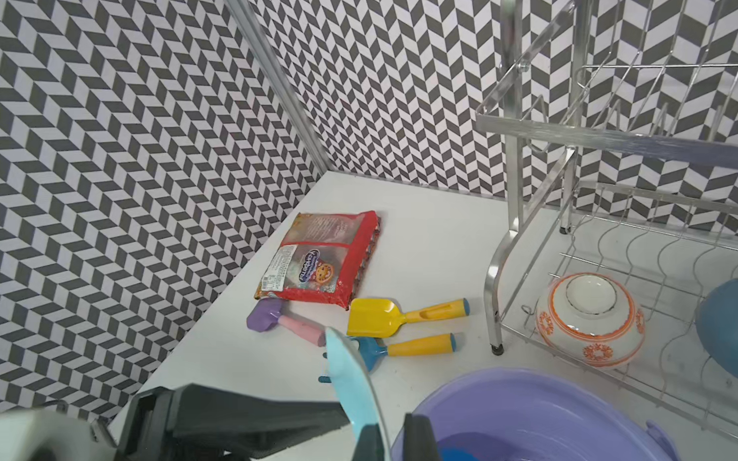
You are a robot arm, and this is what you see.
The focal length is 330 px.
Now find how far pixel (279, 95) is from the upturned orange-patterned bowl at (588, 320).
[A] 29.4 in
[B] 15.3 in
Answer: A
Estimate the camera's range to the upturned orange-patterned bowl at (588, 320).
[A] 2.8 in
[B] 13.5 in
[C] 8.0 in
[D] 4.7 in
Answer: B
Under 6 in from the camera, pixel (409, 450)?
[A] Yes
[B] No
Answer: A
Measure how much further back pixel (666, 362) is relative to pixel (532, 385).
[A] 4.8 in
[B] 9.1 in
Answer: A
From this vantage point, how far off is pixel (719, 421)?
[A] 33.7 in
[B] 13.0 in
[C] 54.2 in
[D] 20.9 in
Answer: B
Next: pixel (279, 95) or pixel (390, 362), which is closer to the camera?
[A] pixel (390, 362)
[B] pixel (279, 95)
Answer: A
